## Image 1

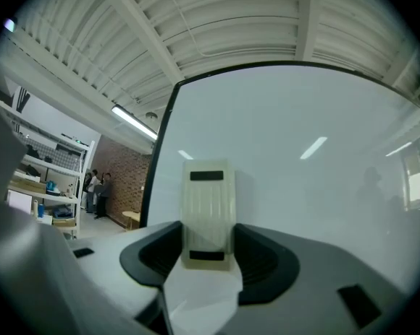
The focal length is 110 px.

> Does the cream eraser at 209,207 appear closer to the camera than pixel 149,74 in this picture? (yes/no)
yes
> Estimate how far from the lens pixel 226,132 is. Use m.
roughly 0.174 metres
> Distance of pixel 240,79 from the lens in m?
roughly 0.198 metres
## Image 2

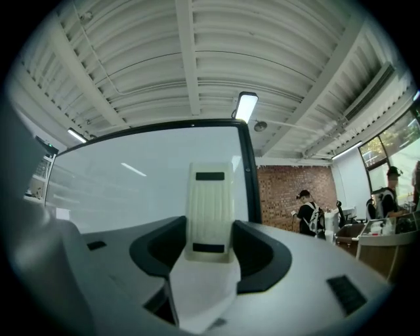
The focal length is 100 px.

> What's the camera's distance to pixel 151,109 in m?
roughly 1.452 metres
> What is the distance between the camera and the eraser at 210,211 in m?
roughly 0.097 metres
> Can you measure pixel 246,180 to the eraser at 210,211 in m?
roughly 0.079 metres
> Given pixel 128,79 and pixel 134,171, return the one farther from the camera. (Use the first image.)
pixel 134,171
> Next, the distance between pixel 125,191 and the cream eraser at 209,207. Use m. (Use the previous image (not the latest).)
roughly 4.342 metres
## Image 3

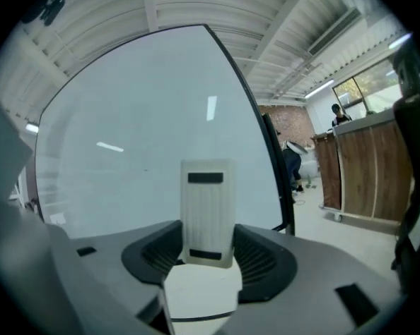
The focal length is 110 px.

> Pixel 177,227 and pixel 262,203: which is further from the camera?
pixel 262,203
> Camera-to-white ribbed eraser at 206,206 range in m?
roughly 0.097 metres
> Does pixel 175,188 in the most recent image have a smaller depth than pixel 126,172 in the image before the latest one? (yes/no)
no
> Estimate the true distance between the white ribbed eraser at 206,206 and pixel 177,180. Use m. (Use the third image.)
roughly 0.156 metres
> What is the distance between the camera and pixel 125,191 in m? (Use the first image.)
roughly 3.198 metres
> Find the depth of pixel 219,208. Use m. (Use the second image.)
roughly 0.097 metres
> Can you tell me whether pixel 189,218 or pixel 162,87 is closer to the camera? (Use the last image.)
pixel 189,218
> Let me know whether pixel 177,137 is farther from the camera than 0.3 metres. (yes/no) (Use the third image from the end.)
no
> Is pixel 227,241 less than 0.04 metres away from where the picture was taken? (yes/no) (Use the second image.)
no
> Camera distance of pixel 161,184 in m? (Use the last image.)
roughly 0.232 metres
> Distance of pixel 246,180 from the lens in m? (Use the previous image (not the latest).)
roughly 0.146 metres
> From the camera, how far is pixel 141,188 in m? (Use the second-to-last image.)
roughly 0.149 metres
